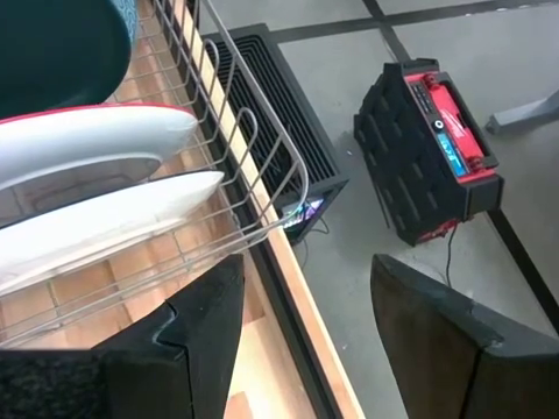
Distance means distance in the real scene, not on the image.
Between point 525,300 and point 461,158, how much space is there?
0.67 metres

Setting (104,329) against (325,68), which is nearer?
(104,329)

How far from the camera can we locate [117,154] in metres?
0.25

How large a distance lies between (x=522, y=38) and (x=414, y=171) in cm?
127.3

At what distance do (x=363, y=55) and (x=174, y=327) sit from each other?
1.76 metres

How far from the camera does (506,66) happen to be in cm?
175.5

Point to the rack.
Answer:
[240, 151]

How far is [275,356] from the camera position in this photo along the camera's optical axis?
14.31 inches

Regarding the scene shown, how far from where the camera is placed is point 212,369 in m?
0.07

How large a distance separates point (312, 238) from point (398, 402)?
57.1 cm

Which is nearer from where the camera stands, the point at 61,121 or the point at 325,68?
the point at 61,121

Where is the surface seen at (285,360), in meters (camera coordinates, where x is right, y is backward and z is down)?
(0.006, -0.364, 0.144)

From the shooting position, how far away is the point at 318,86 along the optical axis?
5.029 feet

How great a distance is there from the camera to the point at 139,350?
0.190 feet

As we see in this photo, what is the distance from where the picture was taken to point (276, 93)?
2.846ft

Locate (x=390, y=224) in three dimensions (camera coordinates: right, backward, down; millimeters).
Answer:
(401, -1364, 52)

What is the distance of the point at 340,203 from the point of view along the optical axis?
1.36 meters

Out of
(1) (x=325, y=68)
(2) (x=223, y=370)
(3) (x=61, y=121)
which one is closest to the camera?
(2) (x=223, y=370)
